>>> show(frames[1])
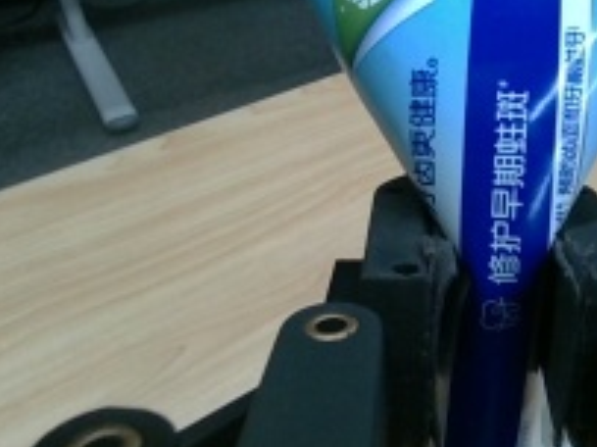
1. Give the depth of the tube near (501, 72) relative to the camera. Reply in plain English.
Relative to the camera, the tube near (501, 72) sits at a depth of 0.076 meters.
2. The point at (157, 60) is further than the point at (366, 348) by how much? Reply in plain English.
Relative to the camera, the point at (157, 60) is deeper than the point at (366, 348) by 1.576 meters.
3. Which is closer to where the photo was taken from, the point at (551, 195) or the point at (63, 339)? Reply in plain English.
Between the point at (63, 339) and the point at (551, 195), the nearer to the camera turns out to be the point at (551, 195).
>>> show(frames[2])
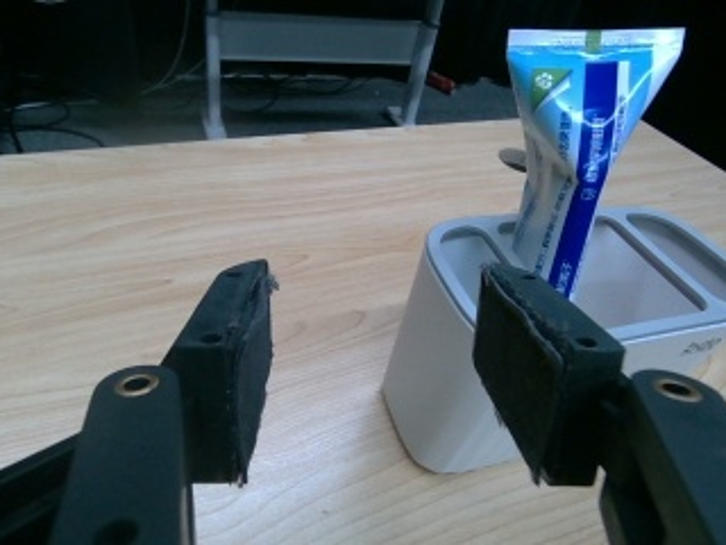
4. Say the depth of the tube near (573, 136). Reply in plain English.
Seen from the camera, the tube near (573, 136) lies at a depth of 0.187 meters.
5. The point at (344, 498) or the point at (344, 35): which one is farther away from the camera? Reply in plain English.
Checking the point at (344, 498) against the point at (344, 35), the farther from the camera turns out to be the point at (344, 35).
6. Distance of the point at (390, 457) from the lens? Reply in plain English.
The point at (390, 457) appears at a camera distance of 0.263 meters.
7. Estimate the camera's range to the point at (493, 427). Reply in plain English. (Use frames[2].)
The point at (493, 427) lies at roughly 0.227 meters from the camera.
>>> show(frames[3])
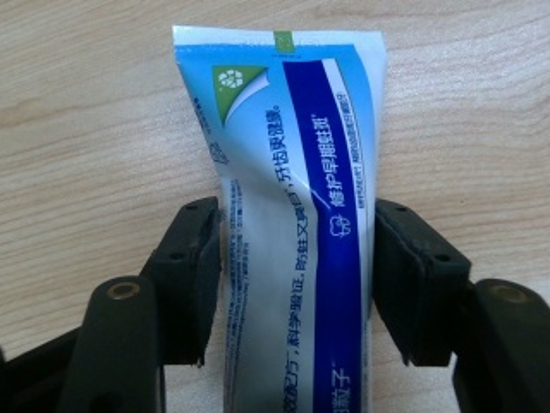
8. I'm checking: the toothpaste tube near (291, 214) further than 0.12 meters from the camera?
No.
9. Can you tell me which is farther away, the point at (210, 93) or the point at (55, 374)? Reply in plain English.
Given the point at (210, 93) and the point at (55, 374), the farther one from the lens is the point at (210, 93).
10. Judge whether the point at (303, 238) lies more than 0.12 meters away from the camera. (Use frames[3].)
No.
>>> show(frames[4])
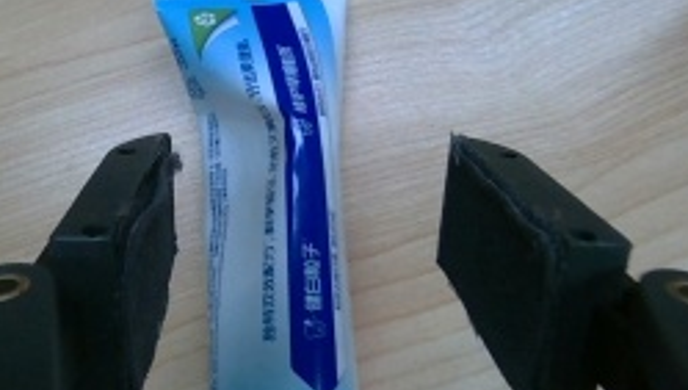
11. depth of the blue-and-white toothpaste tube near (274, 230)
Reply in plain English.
The distance between the lens and the blue-and-white toothpaste tube near (274, 230) is 0.144 meters.
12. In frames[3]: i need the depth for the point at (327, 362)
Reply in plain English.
The point at (327, 362) appears at a camera distance of 0.088 meters.
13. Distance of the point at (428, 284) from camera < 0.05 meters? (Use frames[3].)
No.
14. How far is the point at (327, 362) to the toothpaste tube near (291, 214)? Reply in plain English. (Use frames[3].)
A straight line from the point at (327, 362) to the toothpaste tube near (291, 214) would be 0.036 meters long.
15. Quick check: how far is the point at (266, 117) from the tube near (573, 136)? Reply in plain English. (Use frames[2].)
The 3D distance between the point at (266, 117) and the tube near (573, 136) comes to 1.766 meters.
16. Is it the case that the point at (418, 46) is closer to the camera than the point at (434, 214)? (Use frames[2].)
No.
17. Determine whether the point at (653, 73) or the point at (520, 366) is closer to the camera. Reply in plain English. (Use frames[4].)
Of the point at (653, 73) and the point at (520, 366), the camera is closer to the point at (520, 366).
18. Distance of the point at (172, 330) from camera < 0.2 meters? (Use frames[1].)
No.
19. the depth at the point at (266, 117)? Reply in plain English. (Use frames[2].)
The point at (266, 117) is at a depth of 1.814 meters.
